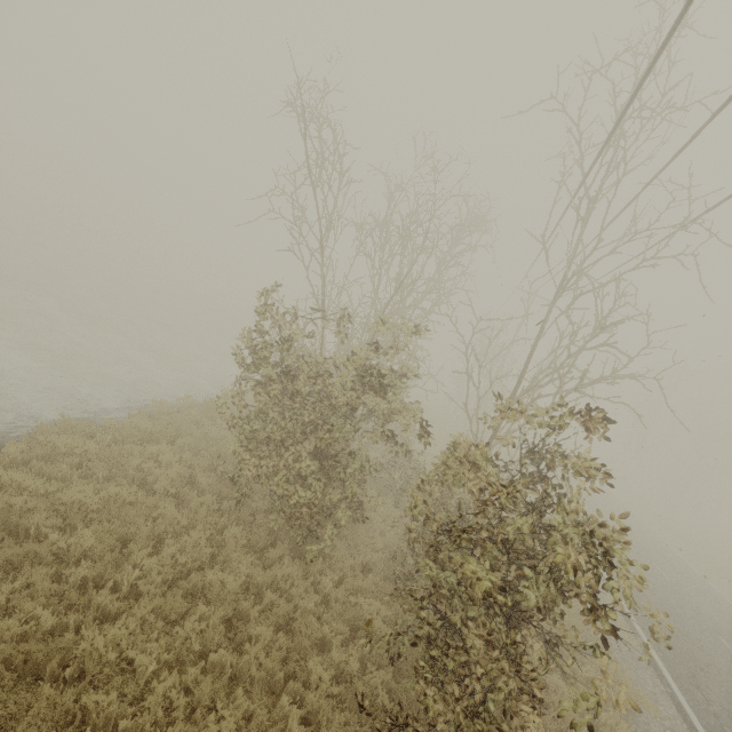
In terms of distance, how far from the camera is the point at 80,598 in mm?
5367

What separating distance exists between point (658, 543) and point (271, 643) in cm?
2495

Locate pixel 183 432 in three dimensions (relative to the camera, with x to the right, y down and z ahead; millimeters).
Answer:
(-5202, 1908, 10438)

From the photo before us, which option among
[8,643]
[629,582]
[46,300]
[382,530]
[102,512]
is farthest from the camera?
[46,300]

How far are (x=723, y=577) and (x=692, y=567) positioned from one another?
130 inches

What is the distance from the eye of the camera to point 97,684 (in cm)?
482

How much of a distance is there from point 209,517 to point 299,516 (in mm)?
1958

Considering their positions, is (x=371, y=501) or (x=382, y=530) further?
(x=382, y=530)

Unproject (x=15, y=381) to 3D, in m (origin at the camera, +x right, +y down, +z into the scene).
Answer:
(-11.03, 0.49, 11.52)

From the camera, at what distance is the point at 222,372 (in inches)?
819

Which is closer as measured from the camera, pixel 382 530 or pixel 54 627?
pixel 54 627

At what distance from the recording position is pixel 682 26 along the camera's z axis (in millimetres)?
8438

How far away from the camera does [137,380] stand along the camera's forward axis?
1518 centimetres

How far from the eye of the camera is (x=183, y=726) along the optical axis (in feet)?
14.8

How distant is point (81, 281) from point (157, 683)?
3206 centimetres

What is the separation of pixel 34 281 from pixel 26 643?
2669 cm

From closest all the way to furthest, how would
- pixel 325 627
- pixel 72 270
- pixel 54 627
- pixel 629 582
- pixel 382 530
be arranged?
pixel 629 582 → pixel 54 627 → pixel 325 627 → pixel 382 530 → pixel 72 270

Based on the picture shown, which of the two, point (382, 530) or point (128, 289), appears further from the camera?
point (128, 289)

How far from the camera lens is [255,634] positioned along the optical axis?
237 inches

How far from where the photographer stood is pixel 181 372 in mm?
18266
